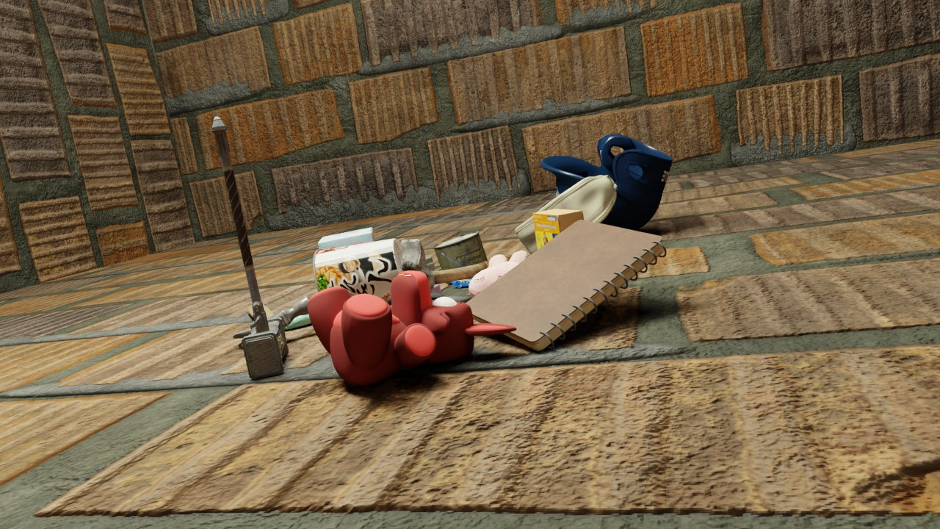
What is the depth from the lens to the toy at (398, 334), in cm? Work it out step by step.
Edge pixels: (340, 376), (514, 326)
Real size parallel to the image plane: about 20.7 cm
Apparent size = sqrt((514 - 340)^2 + (376 - 326)^2) = 181 px
Focal length: about 670 px
Distance from the camera = focal length * real size / apparent size = 670 * 20.7 / 181 = 76.6 cm
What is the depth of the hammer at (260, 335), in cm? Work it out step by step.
Edge pixels: (226, 127), (254, 380)
Real size parallel to the image plane: about 32.4 cm
Apparent size = sqrt((254 - 226)^2 + (380 - 127)^2) = 255 px
Distance from the camera = focal length * real size / apparent size = 670 * 32.4 / 255 = 85.1 cm
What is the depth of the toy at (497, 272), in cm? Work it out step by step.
Edge pixels: (469, 292), (526, 250)
Real size parallel to the image plane: about 11.1 cm
Apparent size = sqrt((526 - 469)^2 + (292 - 250)^2) = 71 px
Distance from the camera = focal length * real size / apparent size = 670 * 11.1 / 71 = 104.7 cm
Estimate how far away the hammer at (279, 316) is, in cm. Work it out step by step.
Edge pixels: (234, 338), (308, 297)
Real size parallel to the image plane: about 14.3 cm
Apparent size = sqrt((308 - 234)^2 + (338 - 297)^2) = 85 px
Distance from the camera = focal length * real size / apparent size = 670 * 14.3 / 85 = 112.7 cm
